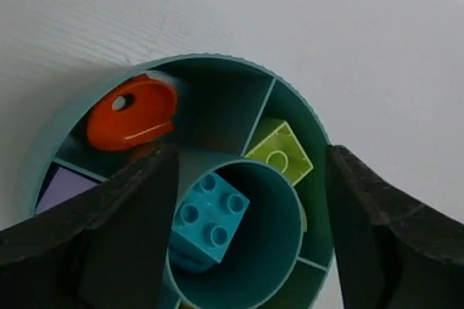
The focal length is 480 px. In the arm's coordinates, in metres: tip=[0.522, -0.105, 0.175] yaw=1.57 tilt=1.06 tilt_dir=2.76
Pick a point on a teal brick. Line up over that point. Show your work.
Teal brick: at (208, 219)
Where the gripper would land: (110, 144)
Error right in the image ≈ 0.012 m
Error up in the image ≈ -0.029 m
Image right, in the arm's axes = (cos(yaw), sin(yaw)) = (cos(1.57), sin(1.57)) = (0.001, 1.000)
Image up, in the arm's axes = (-sin(yaw), cos(yaw)) = (-1.000, 0.001)
Move = error right * image right + error up * image up = 0.012 * (0.001, 1.000) + (-0.029) * (-1.000, 0.001) = (0.029, 0.012) m
Target = tip + move = (0.522, -0.105) + (0.029, 0.012) = (0.551, -0.093) m
Length of the move = sqrt(0.029^2 + 0.012^2) = 0.031 m
Lined up before the move (within 0.02 m)? 0.031 >= 0.02, so no
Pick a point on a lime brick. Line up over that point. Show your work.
Lime brick: at (281, 152)
Where the gripper would land: (110, 144)
Error right in the image ≈ 0.063 m
Error up in the image ≈ -0.004 m
Image right, in the arm's axes = (cos(yaw), sin(yaw)) = (cos(1.57), sin(1.57)) = (0.001, 1.000)
Image up, in the arm's axes = (-sin(yaw), cos(yaw)) = (-1.000, 0.001)
Move = error right * image right + error up * image up = 0.063 * (0.001, 1.000) + (-0.004) * (-1.000, 0.001) = (0.004, 0.063) m
Target = tip + move = (0.522, -0.105) + (0.004, 0.063) = (0.526, -0.042) m
Length of the move = sqrt(0.004^2 + 0.063^2) = 0.063 m
Lined up before the move (within 0.02 m)? 0.063 >= 0.02, so no
